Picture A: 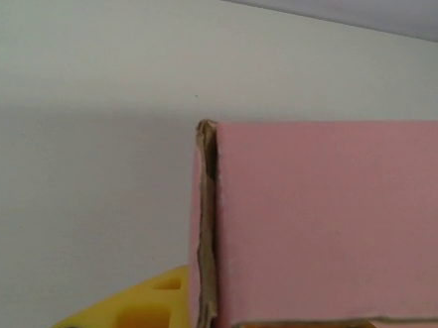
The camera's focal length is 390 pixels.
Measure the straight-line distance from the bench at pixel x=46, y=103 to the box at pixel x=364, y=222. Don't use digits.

twenty-eight centimetres

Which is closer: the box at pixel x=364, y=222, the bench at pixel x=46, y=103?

the box

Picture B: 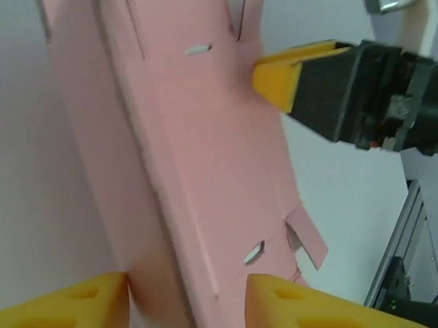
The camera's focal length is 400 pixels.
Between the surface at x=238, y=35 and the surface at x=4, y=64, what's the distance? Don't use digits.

eighteen centimetres

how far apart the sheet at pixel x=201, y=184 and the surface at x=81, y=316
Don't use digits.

eighteen centimetres

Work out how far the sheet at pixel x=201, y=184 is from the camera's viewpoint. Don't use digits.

twenty-five centimetres

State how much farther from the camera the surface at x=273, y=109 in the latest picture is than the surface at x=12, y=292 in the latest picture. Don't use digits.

seventeen centimetres

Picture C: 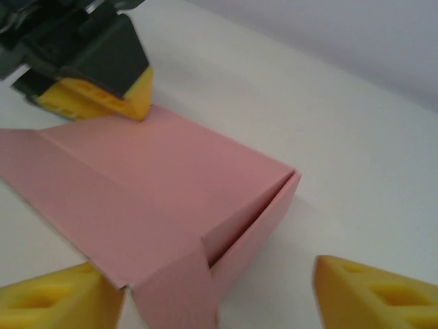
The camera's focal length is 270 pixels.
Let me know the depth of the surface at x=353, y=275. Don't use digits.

eight centimetres

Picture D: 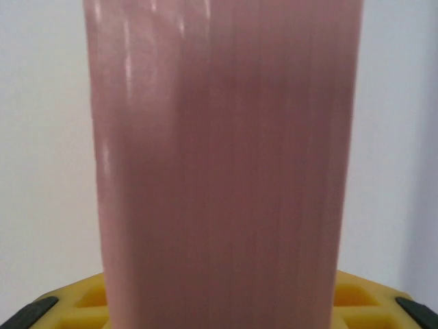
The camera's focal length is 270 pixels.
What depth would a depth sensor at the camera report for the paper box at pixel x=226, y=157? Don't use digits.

six centimetres

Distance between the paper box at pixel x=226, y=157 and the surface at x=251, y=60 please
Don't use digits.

two centimetres

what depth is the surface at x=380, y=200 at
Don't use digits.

thirty-four centimetres

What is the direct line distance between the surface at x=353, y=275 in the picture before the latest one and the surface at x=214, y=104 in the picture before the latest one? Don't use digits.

twenty-seven centimetres

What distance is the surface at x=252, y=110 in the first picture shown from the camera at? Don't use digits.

thirty-eight centimetres

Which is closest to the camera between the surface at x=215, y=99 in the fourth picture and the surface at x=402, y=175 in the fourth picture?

the surface at x=215, y=99 in the fourth picture

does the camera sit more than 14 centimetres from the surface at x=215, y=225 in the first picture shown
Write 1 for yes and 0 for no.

0

